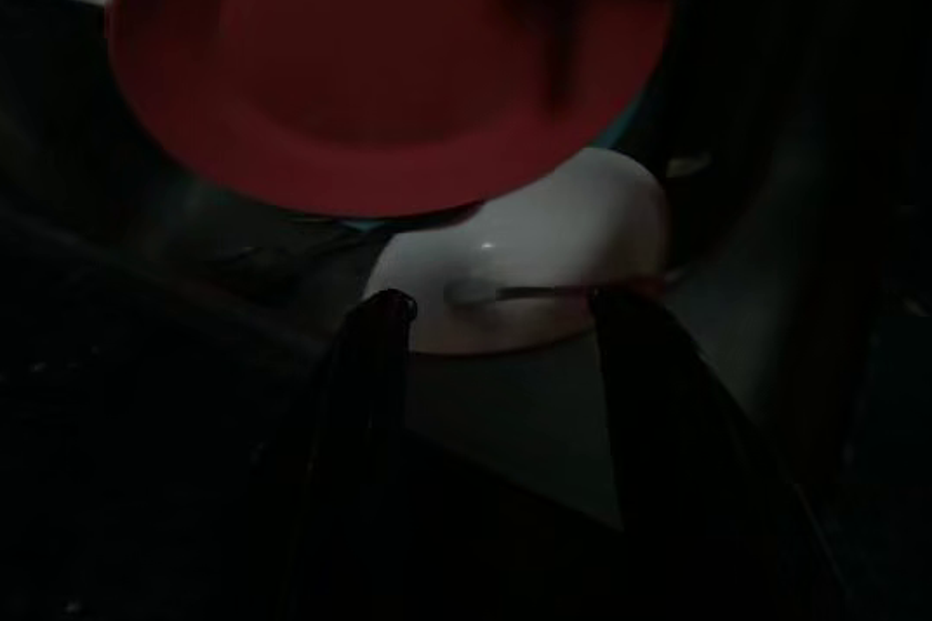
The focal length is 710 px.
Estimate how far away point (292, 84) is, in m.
0.29
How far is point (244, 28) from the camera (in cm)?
26.1
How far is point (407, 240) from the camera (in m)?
0.33
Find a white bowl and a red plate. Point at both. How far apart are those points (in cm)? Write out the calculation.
White bowl: at (531, 260), depth ~ 31.6 cm
Red plate: at (393, 44), depth ~ 28.4 cm
Difference across the image ~ 10.6 cm
Depth difference = 31.6 - 28.4 = 3.2 cm
Straight-line distance = sqrt(difference across the image**2 + depth difference**2) = sqrt(10.6**2 + 3.2**2) = 11.1 cm
